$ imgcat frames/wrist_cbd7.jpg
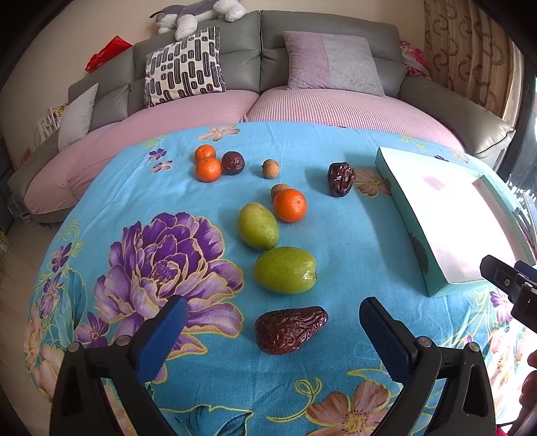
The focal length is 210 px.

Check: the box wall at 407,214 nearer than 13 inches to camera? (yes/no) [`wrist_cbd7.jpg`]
Yes

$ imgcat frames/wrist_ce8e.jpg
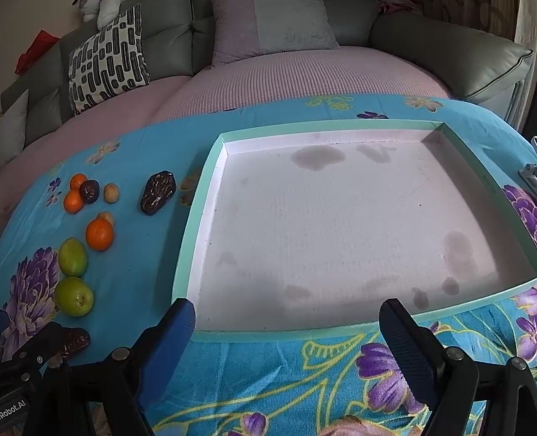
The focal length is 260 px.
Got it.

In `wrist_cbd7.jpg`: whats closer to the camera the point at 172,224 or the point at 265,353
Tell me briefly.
The point at 265,353 is nearer the lens.

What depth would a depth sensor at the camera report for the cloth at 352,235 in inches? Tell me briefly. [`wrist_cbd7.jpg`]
It's roughly 8 inches from the lens.

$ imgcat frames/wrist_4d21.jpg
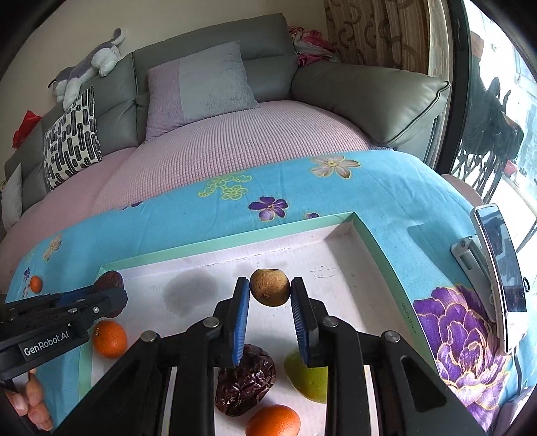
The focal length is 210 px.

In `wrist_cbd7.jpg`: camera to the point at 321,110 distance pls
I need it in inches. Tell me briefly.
Its depth is about 18 inches.

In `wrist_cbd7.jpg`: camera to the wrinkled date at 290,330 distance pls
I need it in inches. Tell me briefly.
It's roughly 5 inches from the lens.

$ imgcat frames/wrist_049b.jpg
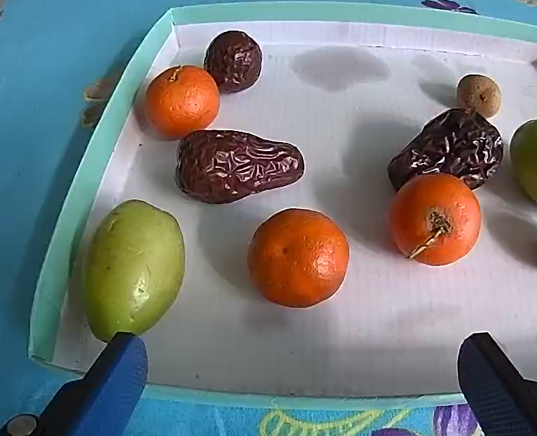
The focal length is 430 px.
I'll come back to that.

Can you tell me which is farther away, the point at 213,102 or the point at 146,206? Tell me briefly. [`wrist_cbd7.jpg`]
I think the point at 213,102.

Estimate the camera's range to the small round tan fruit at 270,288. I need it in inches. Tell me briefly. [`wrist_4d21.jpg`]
Depth: 5 inches.

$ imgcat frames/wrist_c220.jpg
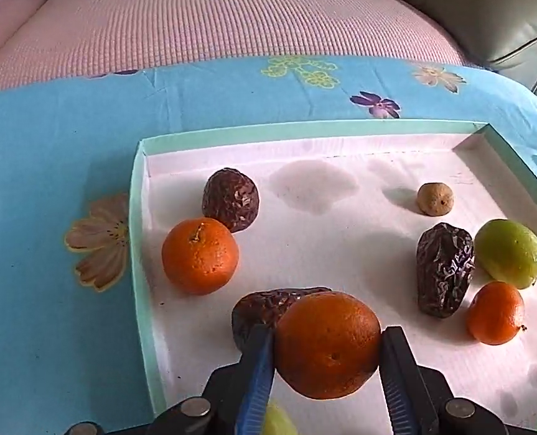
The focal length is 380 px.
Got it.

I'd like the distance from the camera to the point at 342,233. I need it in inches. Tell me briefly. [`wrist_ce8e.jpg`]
Estimated at 8 inches.

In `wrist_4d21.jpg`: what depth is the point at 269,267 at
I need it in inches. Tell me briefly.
The depth is 8 inches.

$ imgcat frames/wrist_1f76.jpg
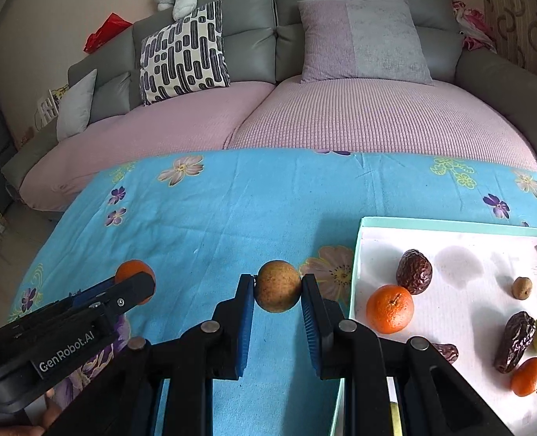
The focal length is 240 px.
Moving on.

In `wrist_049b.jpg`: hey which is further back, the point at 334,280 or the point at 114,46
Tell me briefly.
The point at 114,46, it's more distant.

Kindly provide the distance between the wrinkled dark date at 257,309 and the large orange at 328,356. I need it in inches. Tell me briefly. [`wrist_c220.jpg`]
I get 2 inches.

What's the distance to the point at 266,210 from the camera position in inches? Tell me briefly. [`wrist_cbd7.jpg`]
Somewhere near 8 inches.

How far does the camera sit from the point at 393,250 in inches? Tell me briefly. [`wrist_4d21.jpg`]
It's about 7 inches away.

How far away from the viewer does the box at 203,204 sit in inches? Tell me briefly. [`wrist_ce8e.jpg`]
It's 9 inches away.

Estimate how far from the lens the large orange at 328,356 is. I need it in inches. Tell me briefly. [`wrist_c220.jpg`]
I'd estimate 4 inches.

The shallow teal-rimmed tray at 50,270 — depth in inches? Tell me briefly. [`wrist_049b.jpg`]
About 6 inches from the camera.

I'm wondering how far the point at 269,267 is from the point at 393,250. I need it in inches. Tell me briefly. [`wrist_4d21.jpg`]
approx 5 inches

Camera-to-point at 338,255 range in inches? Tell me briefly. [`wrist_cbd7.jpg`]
It's about 7 inches away.

